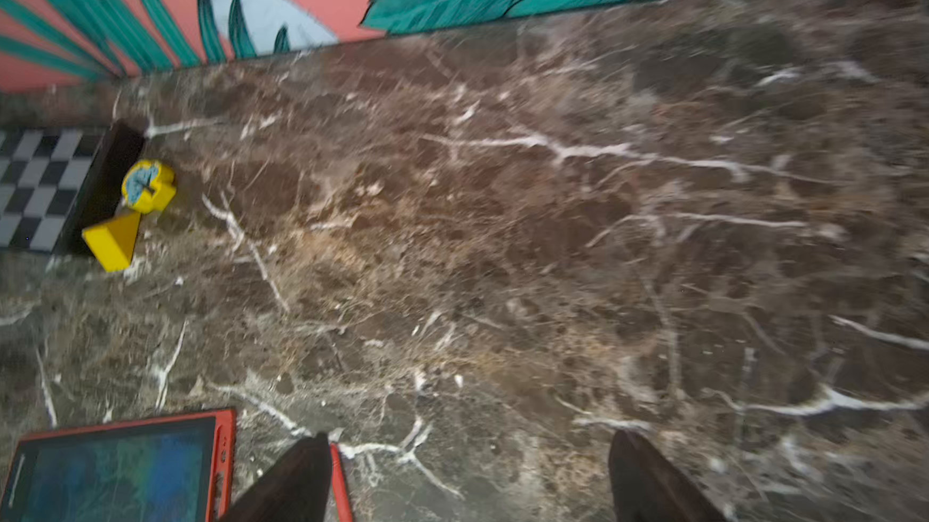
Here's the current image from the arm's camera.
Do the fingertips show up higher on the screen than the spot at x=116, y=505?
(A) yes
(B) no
A

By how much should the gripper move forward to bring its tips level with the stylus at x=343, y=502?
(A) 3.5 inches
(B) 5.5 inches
A

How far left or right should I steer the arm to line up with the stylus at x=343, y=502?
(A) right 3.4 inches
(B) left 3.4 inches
B

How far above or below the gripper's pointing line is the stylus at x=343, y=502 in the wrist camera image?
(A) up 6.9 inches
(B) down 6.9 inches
B

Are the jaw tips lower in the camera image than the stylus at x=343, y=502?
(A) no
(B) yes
A

